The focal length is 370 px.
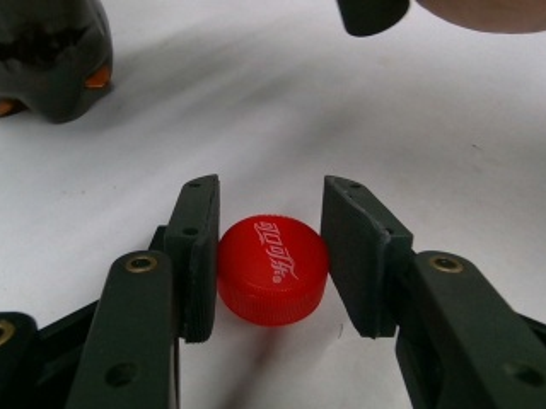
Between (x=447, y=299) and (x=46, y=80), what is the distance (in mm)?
142

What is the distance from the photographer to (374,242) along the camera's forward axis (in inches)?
3.17

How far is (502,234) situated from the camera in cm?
15.0

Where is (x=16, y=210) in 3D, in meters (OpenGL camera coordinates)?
(-0.088, -0.002, -0.121)

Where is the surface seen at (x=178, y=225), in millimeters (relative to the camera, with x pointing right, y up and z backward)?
(-21, -5, -80)

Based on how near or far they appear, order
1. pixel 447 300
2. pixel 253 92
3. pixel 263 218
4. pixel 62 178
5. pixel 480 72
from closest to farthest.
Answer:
pixel 447 300
pixel 263 218
pixel 62 178
pixel 253 92
pixel 480 72

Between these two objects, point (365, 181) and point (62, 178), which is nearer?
point (62, 178)

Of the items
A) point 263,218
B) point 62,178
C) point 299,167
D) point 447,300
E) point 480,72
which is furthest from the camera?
point 480,72

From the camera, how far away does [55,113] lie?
5.56 inches

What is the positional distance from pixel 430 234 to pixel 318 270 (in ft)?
0.23

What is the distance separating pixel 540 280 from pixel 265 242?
110mm

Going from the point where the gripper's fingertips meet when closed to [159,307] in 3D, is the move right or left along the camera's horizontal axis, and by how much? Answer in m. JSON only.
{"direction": "left", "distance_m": 0.020}

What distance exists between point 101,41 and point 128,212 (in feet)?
0.23

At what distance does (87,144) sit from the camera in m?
0.14

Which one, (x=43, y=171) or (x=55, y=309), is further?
(x=43, y=171)

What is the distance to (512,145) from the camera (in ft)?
0.60

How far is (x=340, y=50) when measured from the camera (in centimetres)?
21.0

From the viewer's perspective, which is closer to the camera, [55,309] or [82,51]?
[55,309]

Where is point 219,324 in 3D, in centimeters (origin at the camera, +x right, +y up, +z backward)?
(-1.6, -3.6, -11.1)

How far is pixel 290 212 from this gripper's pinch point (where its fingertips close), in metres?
0.03

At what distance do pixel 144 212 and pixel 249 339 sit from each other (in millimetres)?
57

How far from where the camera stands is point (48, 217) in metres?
0.12

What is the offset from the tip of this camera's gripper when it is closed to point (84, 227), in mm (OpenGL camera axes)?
(-66, -6, -10)

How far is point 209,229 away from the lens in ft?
0.27

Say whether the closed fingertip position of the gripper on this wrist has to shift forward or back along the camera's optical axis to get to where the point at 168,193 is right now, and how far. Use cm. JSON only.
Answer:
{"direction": "forward", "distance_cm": 2.3}

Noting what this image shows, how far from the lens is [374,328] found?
84 mm

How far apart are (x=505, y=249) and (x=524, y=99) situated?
4.21 inches
